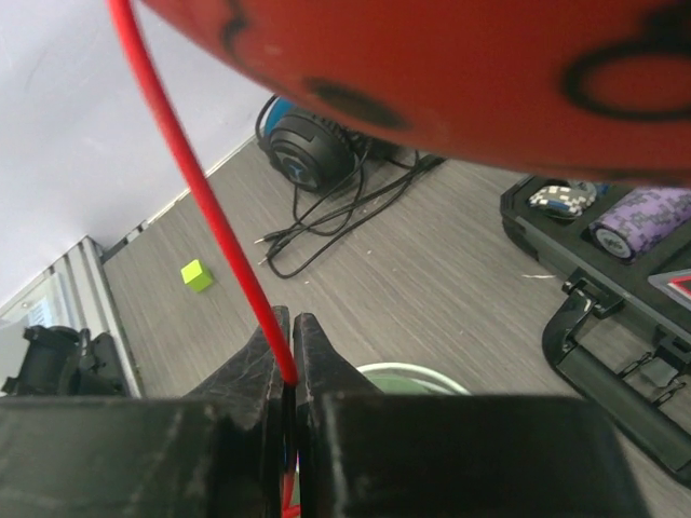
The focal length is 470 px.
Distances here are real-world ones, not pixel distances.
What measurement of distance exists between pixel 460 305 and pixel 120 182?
0.54 metres

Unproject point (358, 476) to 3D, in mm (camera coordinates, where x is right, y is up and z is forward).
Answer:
(1, -15, 32)

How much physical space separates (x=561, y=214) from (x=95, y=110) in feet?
1.90

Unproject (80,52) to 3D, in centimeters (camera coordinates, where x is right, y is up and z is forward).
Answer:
(-33.3, 26.0, 55.6)

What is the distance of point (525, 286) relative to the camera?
1.352 feet

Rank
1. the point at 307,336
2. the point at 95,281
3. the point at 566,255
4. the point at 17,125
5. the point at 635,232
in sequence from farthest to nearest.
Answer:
the point at 95,281
the point at 17,125
the point at 566,255
the point at 635,232
the point at 307,336

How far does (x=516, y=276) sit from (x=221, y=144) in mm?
514

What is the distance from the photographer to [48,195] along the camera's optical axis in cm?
63.3

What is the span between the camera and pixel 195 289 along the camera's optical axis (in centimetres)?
54.1

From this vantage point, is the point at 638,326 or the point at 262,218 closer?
the point at 638,326

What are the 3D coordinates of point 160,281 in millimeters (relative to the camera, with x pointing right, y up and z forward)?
(-241, -29, 587)

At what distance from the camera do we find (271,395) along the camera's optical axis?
3.16 inches

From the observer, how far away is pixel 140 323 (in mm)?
559

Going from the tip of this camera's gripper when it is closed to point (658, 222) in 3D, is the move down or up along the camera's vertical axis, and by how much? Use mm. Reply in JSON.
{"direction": "up", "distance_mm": 44}

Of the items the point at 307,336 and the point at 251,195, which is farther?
the point at 251,195

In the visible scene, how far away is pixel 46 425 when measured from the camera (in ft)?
0.10

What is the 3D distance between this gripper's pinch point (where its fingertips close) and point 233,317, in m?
0.38

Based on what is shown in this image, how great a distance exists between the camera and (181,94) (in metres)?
0.66

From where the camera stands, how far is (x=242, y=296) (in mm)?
522

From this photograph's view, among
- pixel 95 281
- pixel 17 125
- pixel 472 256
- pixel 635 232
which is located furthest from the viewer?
pixel 95 281

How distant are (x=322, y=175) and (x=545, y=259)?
233 mm

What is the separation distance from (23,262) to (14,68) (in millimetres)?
291

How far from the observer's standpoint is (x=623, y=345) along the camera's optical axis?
360mm

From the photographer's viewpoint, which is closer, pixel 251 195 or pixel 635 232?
pixel 635 232

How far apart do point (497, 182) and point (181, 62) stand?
453mm

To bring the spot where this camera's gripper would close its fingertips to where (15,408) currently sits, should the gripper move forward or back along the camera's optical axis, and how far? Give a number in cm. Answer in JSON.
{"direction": "back", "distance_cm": 11.6}

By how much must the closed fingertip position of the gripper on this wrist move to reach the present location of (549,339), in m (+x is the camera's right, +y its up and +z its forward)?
(0.168, -0.040, 0.213)
